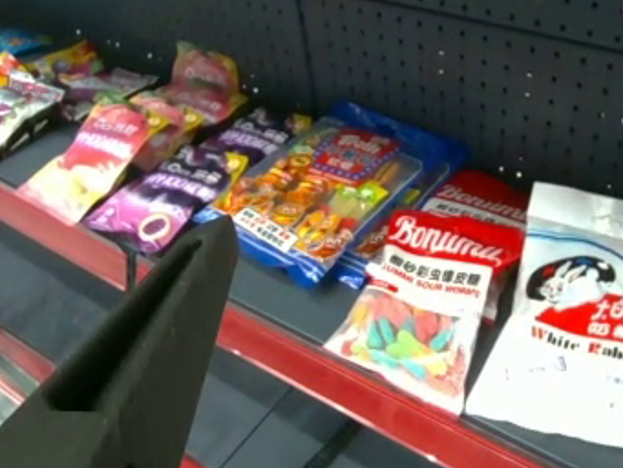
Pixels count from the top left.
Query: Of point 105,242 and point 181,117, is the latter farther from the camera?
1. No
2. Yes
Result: 2. Yes
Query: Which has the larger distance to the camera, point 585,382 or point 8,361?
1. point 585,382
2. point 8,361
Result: 2. point 8,361
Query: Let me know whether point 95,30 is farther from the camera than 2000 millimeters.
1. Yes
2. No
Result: 2. No
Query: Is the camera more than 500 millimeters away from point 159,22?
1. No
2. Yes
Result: 2. Yes
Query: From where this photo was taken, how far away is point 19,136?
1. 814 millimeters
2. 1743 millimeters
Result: 1. 814 millimeters
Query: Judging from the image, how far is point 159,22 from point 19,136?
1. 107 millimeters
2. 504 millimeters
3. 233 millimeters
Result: 3. 233 millimeters
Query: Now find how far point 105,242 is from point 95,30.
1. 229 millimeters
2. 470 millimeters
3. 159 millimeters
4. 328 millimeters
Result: 2. 470 millimeters
